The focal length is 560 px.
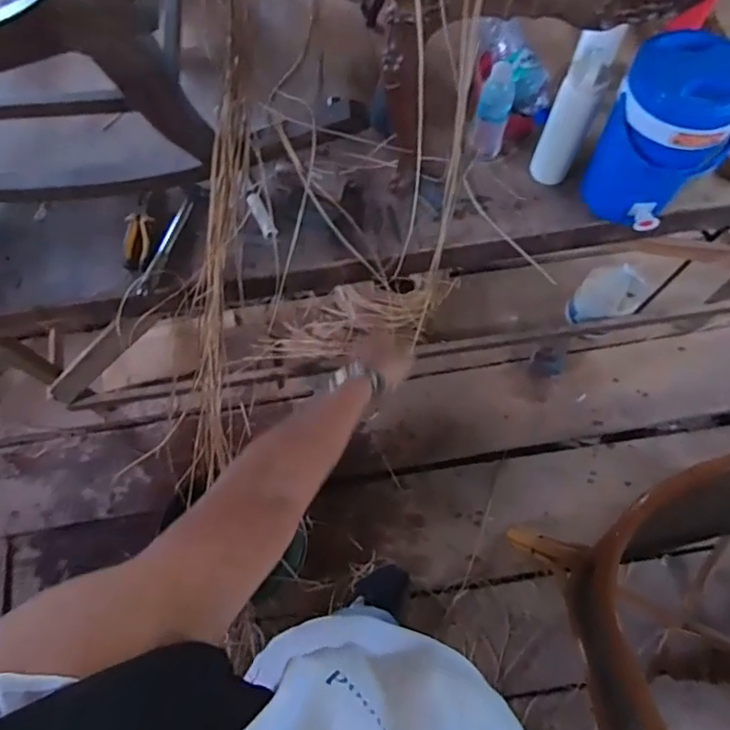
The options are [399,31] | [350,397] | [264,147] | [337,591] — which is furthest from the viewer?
[337,591]

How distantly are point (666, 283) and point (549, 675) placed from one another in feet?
3.32

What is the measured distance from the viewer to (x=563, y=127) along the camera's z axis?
0.91 metres

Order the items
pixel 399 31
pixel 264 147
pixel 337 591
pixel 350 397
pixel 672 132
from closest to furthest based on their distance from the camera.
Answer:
pixel 350 397
pixel 399 31
pixel 672 132
pixel 264 147
pixel 337 591

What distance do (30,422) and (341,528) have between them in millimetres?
932

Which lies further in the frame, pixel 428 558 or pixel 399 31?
pixel 428 558

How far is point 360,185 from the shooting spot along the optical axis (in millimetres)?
997

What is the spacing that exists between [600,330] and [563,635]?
75.5cm

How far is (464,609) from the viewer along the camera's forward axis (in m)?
1.35

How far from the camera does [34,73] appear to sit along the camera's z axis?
1056 mm

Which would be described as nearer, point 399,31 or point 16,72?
point 399,31

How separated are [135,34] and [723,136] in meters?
0.82

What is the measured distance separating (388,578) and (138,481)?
72.0 centimetres

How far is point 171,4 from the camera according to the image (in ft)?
3.05

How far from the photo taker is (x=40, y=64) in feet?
3.46

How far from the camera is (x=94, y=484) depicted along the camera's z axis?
1528mm

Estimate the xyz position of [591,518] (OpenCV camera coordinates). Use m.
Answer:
(0.570, 0.387, 1.411)

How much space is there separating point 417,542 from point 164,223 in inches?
37.67

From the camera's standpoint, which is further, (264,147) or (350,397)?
(264,147)

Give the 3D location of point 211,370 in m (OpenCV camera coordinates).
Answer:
(-0.272, 0.009, 0.993)

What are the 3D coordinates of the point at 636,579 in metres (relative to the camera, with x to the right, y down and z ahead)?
(0.678, 0.534, 1.397)

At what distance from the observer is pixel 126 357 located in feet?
5.10

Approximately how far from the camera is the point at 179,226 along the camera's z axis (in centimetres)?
98.3
